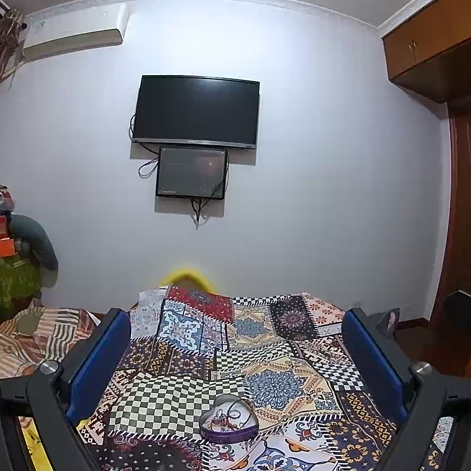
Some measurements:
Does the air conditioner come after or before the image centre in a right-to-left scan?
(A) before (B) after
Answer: B
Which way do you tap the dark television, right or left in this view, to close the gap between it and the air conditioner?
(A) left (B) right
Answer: A
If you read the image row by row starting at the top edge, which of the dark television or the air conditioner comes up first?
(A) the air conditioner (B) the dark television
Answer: A
